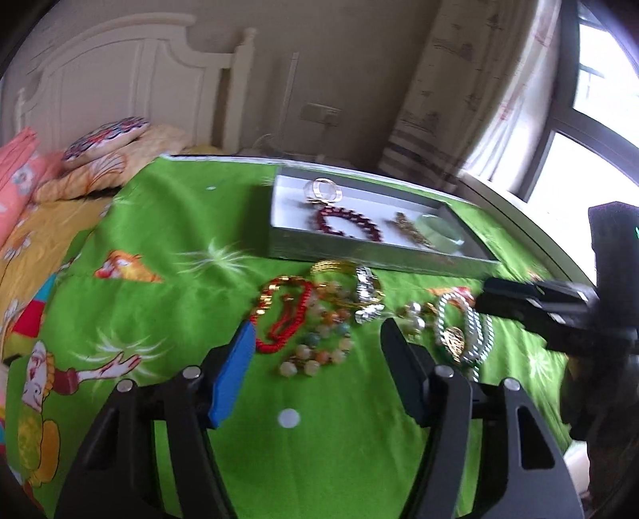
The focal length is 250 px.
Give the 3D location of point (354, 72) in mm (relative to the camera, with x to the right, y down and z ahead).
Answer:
(158, -839, 835)

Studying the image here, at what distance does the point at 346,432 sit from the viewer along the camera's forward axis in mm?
115

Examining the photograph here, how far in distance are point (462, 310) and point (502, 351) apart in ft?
0.211

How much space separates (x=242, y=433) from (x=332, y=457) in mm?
50

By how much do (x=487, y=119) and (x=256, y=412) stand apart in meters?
0.815

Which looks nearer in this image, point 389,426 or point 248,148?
point 389,426

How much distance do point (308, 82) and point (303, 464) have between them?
3.779ft

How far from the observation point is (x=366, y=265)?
0.760ft

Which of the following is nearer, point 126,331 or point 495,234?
point 126,331

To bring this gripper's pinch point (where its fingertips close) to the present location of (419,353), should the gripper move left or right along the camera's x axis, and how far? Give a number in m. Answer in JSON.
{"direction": "right", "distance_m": 0.037}

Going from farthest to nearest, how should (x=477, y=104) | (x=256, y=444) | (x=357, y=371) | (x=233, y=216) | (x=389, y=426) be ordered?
(x=477, y=104), (x=233, y=216), (x=357, y=371), (x=389, y=426), (x=256, y=444)

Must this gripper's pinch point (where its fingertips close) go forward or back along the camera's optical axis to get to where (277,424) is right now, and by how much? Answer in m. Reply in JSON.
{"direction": "back", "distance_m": 0.019}

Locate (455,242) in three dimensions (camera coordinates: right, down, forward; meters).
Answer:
(0.182, -0.027, 0.291)

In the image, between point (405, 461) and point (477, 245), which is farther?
point (477, 245)

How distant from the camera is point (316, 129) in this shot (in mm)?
993

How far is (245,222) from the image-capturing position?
9.95 inches

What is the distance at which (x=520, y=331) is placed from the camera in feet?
0.689

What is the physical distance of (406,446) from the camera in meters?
0.110

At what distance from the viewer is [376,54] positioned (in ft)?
2.563

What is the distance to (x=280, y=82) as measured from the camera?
82.3cm

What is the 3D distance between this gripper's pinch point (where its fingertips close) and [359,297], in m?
0.062

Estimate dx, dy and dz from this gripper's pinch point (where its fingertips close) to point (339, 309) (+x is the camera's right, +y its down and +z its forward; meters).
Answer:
(0.016, -0.001, 0.049)

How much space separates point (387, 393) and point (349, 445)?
4.4 cm

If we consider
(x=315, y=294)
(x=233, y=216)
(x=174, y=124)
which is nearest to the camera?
(x=315, y=294)

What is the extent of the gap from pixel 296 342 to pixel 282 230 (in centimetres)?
9.0

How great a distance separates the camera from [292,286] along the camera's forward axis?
194mm

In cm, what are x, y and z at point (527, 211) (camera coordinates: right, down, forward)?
(63.5, -15.7, 53.5)
